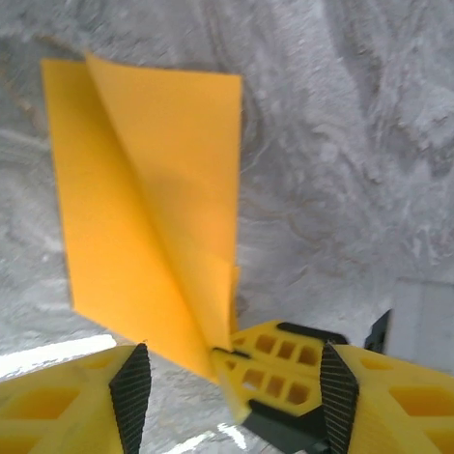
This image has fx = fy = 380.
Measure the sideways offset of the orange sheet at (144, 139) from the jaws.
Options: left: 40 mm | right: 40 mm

left: 40 mm

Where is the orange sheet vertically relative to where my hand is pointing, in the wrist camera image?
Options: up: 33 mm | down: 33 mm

up: 33 mm

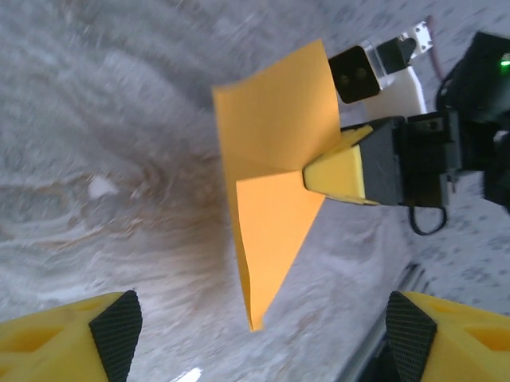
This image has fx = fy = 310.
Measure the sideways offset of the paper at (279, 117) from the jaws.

Right: 11 mm.

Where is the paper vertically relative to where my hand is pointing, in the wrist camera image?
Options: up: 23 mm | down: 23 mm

up: 23 mm

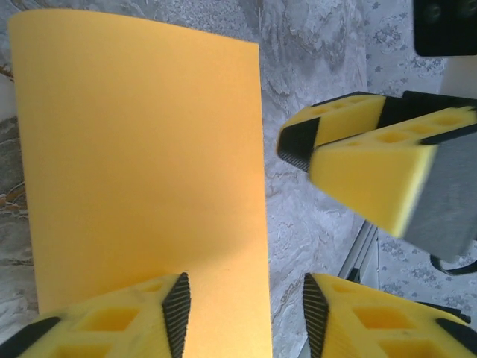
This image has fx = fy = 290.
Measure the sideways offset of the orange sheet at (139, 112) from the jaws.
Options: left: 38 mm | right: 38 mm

left: 38 mm

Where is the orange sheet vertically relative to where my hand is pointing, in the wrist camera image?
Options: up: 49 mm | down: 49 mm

up: 49 mm

